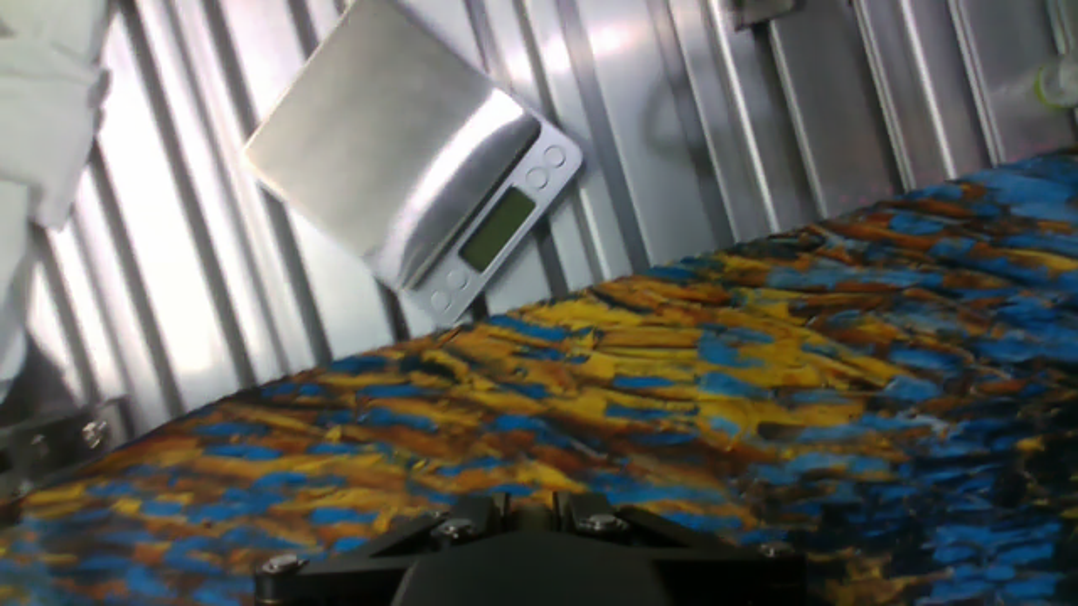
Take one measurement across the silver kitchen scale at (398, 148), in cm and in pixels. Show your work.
True size ≈ 12.3 cm
Opposite edges: (301, 72), (518, 243)
Apparent size = √((518 - 301)² + (243 - 72)²) = 276 px
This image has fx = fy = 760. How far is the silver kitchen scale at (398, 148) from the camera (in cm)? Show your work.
Depth = focal length × true size / apparent size = 760 × 12.3 / 276 = 33.9 cm
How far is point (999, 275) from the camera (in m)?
0.336
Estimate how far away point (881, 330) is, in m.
0.342
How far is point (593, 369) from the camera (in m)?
0.355
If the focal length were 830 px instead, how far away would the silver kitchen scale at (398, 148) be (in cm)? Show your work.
Depth = focal length × true size / apparent size = 830 × 12.3 / 276 = 37.0 cm
